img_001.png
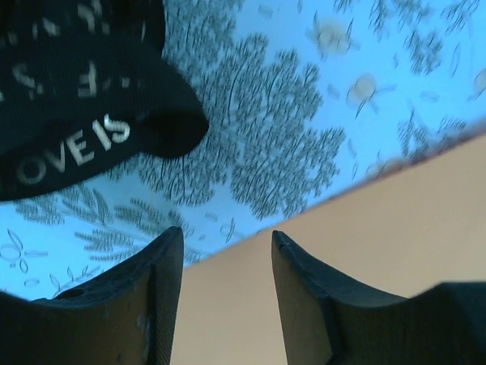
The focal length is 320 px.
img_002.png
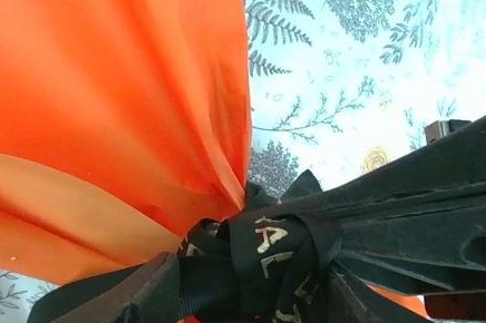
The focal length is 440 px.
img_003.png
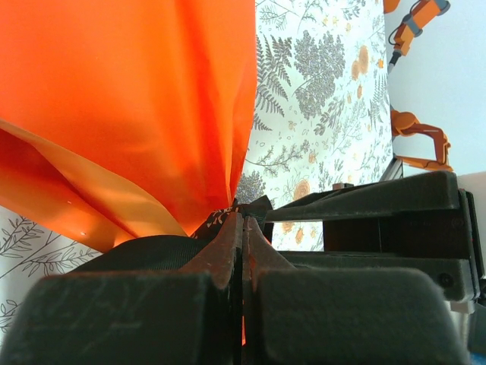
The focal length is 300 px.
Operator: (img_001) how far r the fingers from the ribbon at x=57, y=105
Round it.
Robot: 9 centimeters
